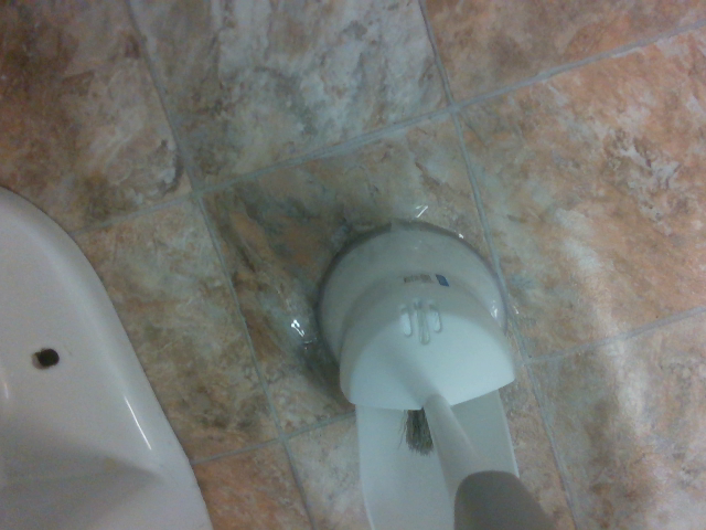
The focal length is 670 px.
Question: Work out how far the spot at (40,277) is from the camera's viewpoint. Measure in cm. Return JSON.
Answer: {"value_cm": 35.8}

Question: So how far away from us is the brown tiled floor seen at (574,166) in this picture? Measure in cm. Return JSON.
Answer: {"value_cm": 36.0}

Question: If I'm looking through this camera, how far away is the spot at (524,172)? Measure in cm. Return JSON.
Answer: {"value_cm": 36.1}

Question: What distance separates the brown tiled floor seen at (574,166) from the spot at (51,472)? Measure in cm. Return JSON.
Answer: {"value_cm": 33.4}

